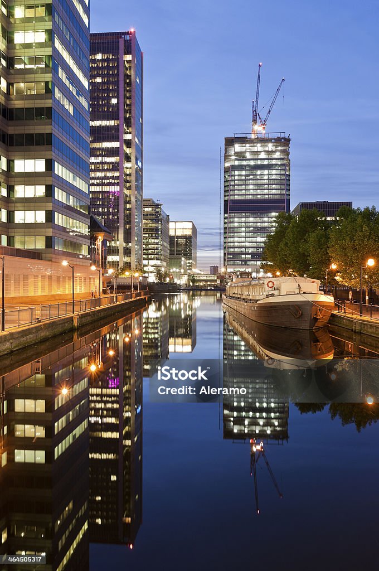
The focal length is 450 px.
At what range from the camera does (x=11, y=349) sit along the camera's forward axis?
82.9 ft

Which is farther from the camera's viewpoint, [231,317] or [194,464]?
[231,317]

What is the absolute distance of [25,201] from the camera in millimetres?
70375

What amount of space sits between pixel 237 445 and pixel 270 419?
2237mm

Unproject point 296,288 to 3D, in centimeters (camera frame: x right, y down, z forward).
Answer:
(1017, 24, 4256)

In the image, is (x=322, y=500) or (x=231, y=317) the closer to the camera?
(x=322, y=500)

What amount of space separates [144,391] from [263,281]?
33453 mm

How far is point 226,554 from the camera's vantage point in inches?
263

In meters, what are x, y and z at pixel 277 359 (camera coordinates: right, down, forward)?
(4.75, 3.99, 24.30)

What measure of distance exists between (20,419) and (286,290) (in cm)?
3327

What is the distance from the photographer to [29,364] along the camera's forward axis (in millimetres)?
22453

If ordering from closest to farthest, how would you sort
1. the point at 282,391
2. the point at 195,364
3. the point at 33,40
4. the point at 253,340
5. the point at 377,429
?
the point at 377,429
the point at 282,391
the point at 195,364
the point at 253,340
the point at 33,40

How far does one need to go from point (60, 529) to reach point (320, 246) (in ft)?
229

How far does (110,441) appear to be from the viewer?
11.8m

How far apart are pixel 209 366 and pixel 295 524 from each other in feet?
52.5

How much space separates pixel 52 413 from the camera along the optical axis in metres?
13.7

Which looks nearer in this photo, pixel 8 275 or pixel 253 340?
pixel 253 340

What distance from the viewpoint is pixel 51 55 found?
69.2 meters

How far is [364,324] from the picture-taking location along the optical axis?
1405 inches

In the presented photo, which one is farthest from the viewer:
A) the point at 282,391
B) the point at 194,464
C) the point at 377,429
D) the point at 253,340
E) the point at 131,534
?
the point at 253,340

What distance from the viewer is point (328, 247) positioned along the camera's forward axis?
7119 centimetres

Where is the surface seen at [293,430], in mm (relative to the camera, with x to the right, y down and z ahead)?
(2866, 4003, 12383)

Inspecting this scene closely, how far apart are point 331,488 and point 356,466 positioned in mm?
1454
